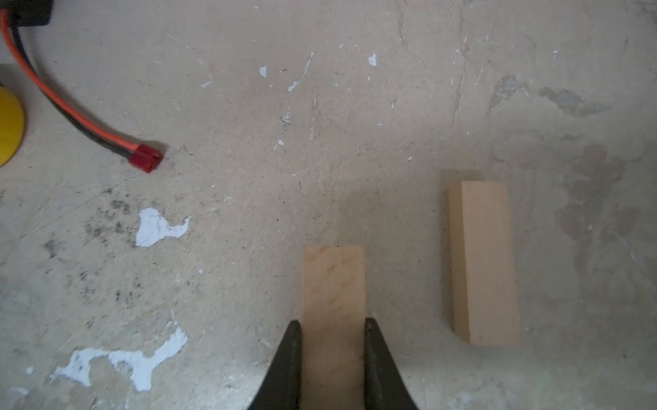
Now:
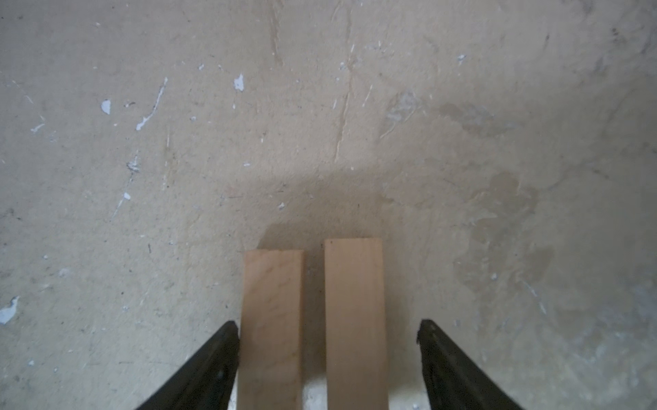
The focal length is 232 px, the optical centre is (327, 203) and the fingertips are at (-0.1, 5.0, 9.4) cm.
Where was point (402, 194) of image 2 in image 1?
[511, 156]
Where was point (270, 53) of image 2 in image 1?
[397, 39]
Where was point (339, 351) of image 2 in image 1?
[477, 273]
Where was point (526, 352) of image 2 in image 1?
[620, 291]
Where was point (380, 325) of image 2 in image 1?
[510, 250]
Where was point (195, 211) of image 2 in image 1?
[338, 158]
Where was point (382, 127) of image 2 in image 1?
[492, 102]
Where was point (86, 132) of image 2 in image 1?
[246, 90]
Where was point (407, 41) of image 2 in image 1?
[510, 37]
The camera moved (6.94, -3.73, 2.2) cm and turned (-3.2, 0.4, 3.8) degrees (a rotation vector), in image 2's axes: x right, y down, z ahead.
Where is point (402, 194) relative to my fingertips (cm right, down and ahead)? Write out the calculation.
Match in image 1: (511, 156)
Lens distortion: small
Corrected for the turn = (511, 156) rotated by (3.2, -0.4, -3.8) degrees = (507, 130)
Disparity in x = 507 - 402 = 105 px
Pixels from centre = 507 - 327 = 180 px
Depth = (focal length * move right - pixels from centre * move ahead) / disparity = (232 * 6.94 - 180 * 2.2) / 105 = (1610.08 - 396) / 105 = 1214.08 / 105 = 11.6 cm
Right of the camera = (x - centre x) * depth / focal length = (402 - 327) * 11.6 / 232 = 3.8 cm
Down from the camera = (y - centre y) * depth / focal length = (194 - 203) * 11.6 / 232 = -0.4 cm
Offset = (right, down, depth) - fingertips = (3.8, -0.4, 11.6) - (-0.1, 5.0, 9.4) = (3.9, -5.4, 2.2) cm
Between the fingers? no
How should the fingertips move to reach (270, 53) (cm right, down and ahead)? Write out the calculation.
Match in image 1: (397, 39)
Lens distortion: small
Corrected for the turn = (397, 39) rotated by (3.2, -0.4, -3.8) degrees = (386, 15)
Disparity in x = 386 - 270 = 116 px
Pixels from centre = 386 - 327 = 59 px
Depth = (focal length * move right - pixels from centre * move ahead) / disparity = (232 * 6.94 - 59 * 2.2) / 116 = (1610.08 - 129.8) / 116 = 1480.28 / 116 = 12.8 cm
Right of the camera: about -3.2 cm
Down from the camera: about -7.8 cm
Offset = (right, down, depth) - fingertips = (-3.2, -7.8, 12.8) - (-0.1, 5.0, 9.4) = (-3.1, -12.8, 3.4) cm
Between the fingers? no
